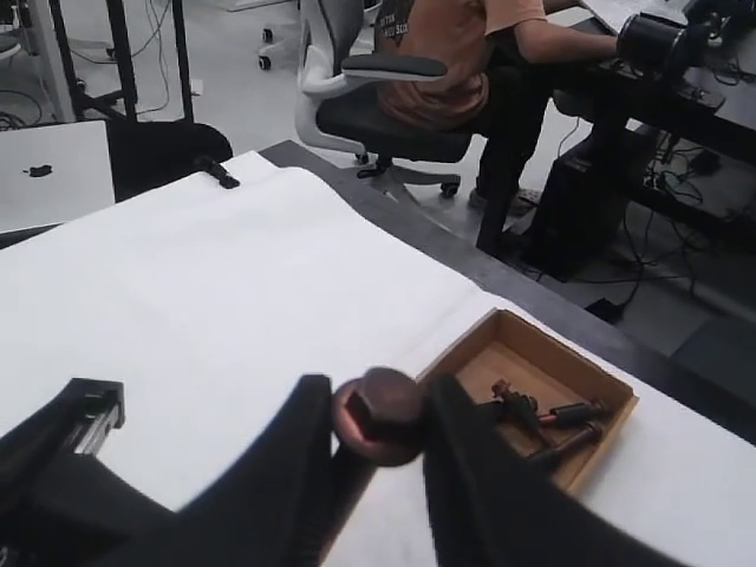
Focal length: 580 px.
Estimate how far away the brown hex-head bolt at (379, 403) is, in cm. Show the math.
Actual size ≈ 1.8 cm
Edge pixels: (379, 367), (379, 464)
Size in pixels = 464 - 367 = 97 px
Distance from the camera = focal length * actual size / size in pixels = 580 * 1.8 / 97 = 10.8 cm
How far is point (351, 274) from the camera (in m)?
0.668
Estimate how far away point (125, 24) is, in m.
1.930
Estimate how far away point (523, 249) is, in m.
1.844
